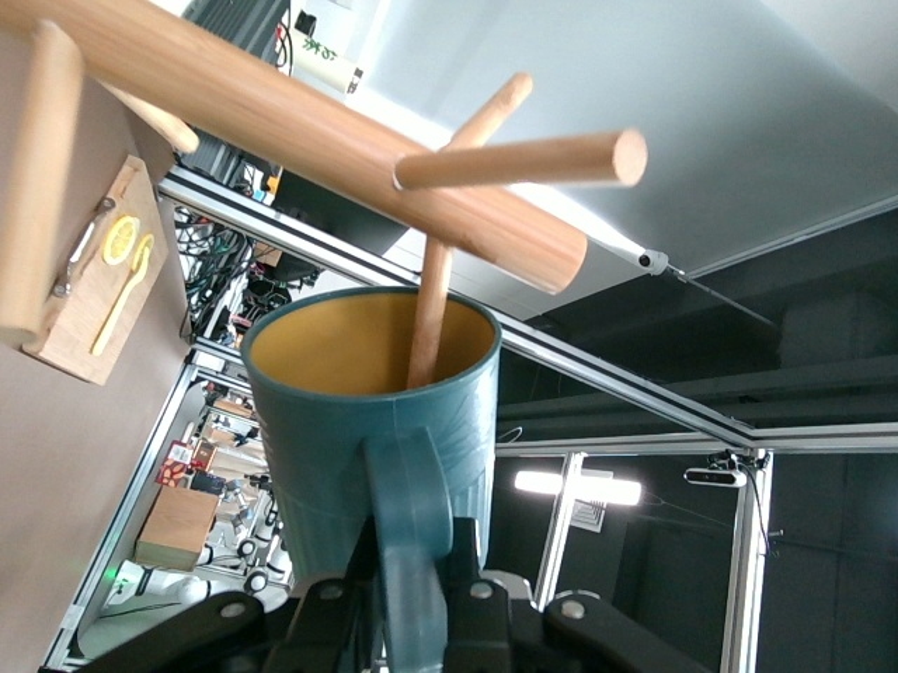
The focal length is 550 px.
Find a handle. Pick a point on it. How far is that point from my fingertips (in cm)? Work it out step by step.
Where the fingertips would meet: at (419, 547), depth ≈ 16.4 cm
Handle: at (410, 494), depth ≈ 12.8 cm
Ahead = object depth - fingertip depth = 12.8 - 16.4 = -3.6 cm
Right of the fingertips ≈ 0.0 cm
Down from the fingertips ≈ -2.6 cm
Total distance = √(ahead² + right² + down²) = √((-3.6)² + 0.0² + (-2.6)²) = 4.4 cm
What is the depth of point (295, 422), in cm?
14.2
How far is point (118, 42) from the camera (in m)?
0.135
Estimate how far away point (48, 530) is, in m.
0.962
